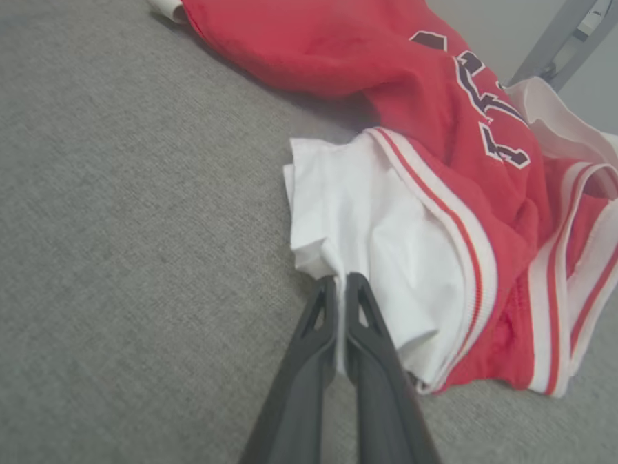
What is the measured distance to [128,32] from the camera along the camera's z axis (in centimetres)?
20.3

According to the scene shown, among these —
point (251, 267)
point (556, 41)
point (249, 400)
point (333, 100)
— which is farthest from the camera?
point (556, 41)

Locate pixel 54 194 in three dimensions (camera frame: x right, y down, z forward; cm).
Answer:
(-10.1, -1.5, 14.0)

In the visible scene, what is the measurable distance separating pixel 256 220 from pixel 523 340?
0.407 feet

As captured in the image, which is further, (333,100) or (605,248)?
(333,100)

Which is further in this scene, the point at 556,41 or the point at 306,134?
the point at 556,41

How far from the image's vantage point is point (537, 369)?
0.135m

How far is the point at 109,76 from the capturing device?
17.9 cm

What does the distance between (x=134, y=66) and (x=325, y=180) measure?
132 mm

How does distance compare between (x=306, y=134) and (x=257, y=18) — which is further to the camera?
(x=257, y=18)

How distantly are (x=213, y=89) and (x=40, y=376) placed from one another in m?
0.151

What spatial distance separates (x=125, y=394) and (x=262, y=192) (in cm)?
9.1

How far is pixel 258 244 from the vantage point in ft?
0.475

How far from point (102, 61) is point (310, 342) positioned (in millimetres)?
194

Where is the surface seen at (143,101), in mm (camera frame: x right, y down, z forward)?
(-83, -66, 175)

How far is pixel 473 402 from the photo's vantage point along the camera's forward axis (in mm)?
130

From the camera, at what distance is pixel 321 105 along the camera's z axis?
204 millimetres

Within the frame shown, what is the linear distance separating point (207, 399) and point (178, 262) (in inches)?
2.00

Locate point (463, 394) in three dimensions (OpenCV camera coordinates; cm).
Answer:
(6.1, 6.4, 13.1)

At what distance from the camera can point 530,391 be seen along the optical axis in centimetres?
13.9

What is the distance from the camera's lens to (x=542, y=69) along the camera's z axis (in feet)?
1.639

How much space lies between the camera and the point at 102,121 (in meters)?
0.163

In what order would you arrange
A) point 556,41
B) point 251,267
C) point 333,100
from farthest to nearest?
point 556,41 → point 333,100 → point 251,267
